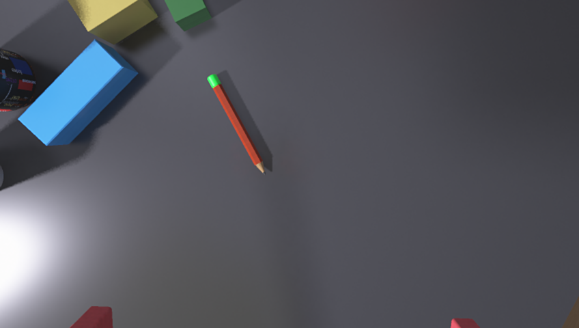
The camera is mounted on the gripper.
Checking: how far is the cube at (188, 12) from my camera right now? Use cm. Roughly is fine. about 35cm
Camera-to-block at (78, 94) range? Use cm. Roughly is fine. about 35cm
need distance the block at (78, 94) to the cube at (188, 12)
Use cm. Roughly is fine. about 14cm
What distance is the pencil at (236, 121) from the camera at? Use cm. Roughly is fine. about 39cm
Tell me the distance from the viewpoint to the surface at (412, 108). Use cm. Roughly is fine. about 40cm
